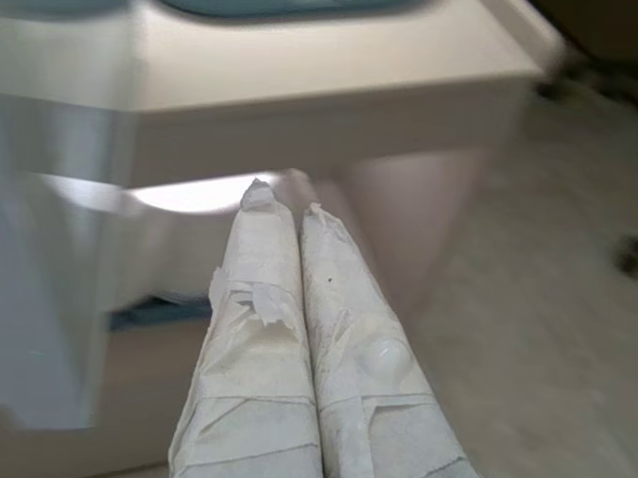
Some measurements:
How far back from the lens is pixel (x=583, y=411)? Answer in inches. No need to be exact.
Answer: approx. 58 in
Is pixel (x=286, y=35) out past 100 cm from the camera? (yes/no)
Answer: no
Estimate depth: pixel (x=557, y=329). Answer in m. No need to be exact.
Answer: approx. 1.60 m
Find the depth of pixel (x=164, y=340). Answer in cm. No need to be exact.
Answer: approx. 93 cm
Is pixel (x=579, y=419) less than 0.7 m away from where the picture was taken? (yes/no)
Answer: no
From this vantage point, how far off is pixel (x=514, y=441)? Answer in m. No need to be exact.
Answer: approx. 1.39 m
